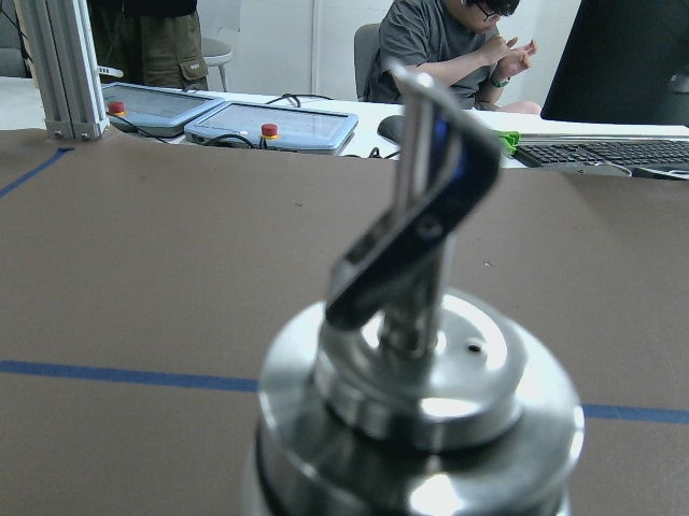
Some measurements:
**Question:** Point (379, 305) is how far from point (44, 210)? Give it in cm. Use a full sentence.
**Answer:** Point (379, 305) lies at a distance from point (44, 210) of about 45.9 centimetres.

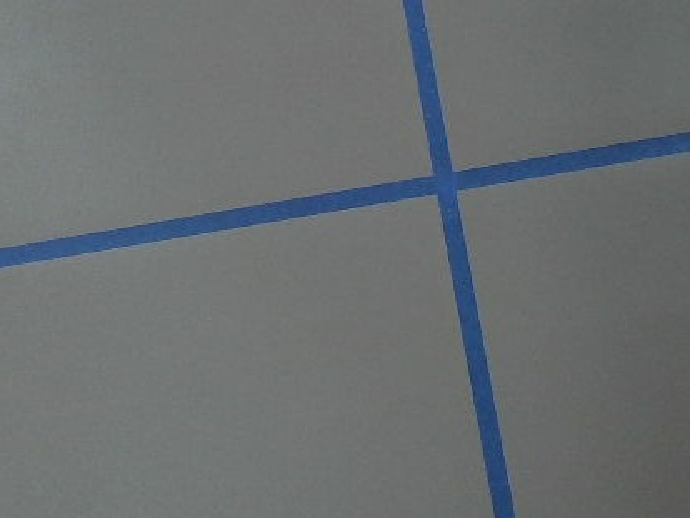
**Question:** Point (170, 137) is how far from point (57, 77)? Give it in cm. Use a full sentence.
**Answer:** Point (170, 137) lies at a distance from point (57, 77) of about 7.0 centimetres.

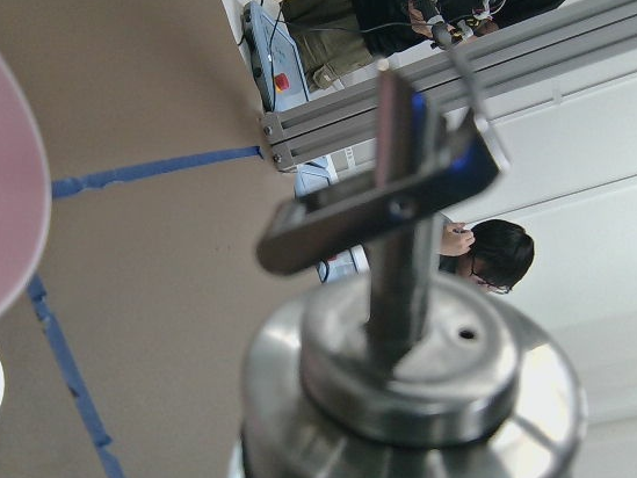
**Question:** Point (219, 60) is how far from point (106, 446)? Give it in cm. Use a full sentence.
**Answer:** Point (219, 60) lies at a distance from point (106, 446) of about 40.5 centimetres.

